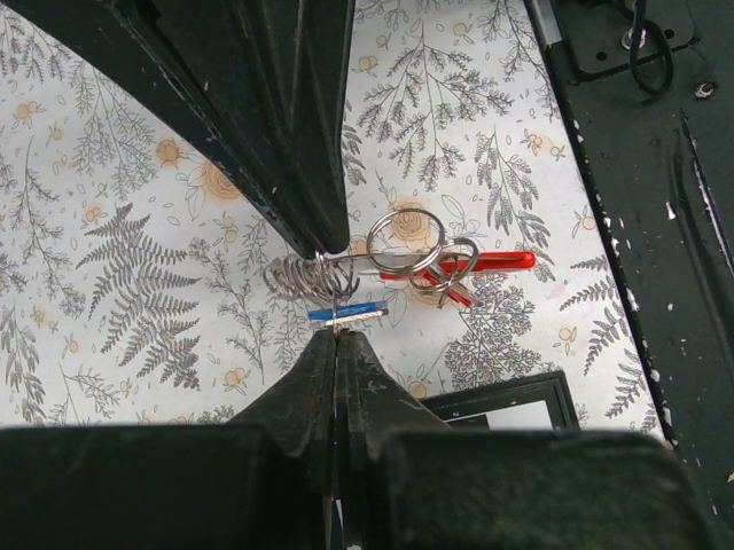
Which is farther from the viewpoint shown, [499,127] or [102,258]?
[102,258]

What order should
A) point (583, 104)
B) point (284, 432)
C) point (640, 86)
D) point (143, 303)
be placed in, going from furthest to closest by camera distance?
1. point (143, 303)
2. point (583, 104)
3. point (640, 86)
4. point (284, 432)

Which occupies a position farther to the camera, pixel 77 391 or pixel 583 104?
pixel 77 391

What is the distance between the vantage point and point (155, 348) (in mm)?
371

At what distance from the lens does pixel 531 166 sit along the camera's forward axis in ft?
1.084

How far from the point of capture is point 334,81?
0.130m

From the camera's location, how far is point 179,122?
0.103m

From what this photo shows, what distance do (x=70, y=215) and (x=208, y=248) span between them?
5.04 inches

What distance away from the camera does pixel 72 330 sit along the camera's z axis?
386 millimetres

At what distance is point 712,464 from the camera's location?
0.298 m

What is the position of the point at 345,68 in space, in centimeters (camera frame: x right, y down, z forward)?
(-0.6, -5.5, 13.2)

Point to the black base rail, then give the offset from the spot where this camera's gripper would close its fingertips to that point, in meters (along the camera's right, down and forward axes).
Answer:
(711,229), offset (0.218, -0.048, 0.157)

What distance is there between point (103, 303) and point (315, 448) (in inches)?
14.91

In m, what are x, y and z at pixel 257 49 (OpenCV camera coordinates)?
(-0.023, -0.046, 0.101)

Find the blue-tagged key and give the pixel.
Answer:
(349, 309)

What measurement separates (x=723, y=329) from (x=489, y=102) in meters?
0.204

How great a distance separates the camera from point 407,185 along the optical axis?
1.130ft

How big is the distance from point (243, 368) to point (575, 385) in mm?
226

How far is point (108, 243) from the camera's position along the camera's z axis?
385 millimetres
